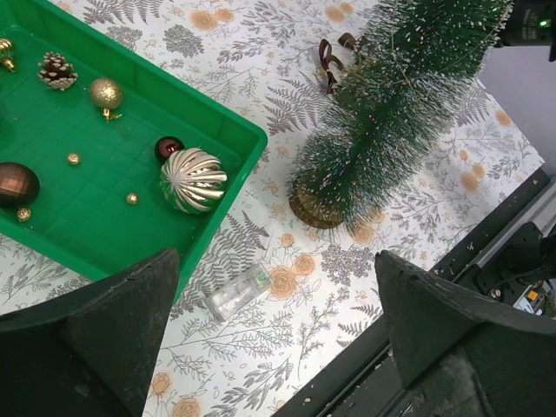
If an editor dragged the two together until they overlapped, respecting occlusion by depth, which of the tree or the red ball at (x=167, y=145) would get covered?
the red ball
If rows were numbered upward starting from the bottom edge, which of the red ball at (x=167, y=145) or the tree would be in a higher-numbered row?
the tree
Suppose someone stood far beyond both objects, looking straight back toward the camera. Which would be nearer to them, the tree or the gold ball at (x=107, y=93)?
the gold ball
Passing an item from the spot of the red ball at (x=167, y=145) to the spot of the tree, which image direction does it move: right or left?
right
A sideways reach starts at the tree and ends at the gold ball at (x=107, y=93). Which image direction is that, right or left?
left
If the two vertical halves of the frame changed places, would the green tray at (x=83, y=225) be found to the left of the centre line?
no
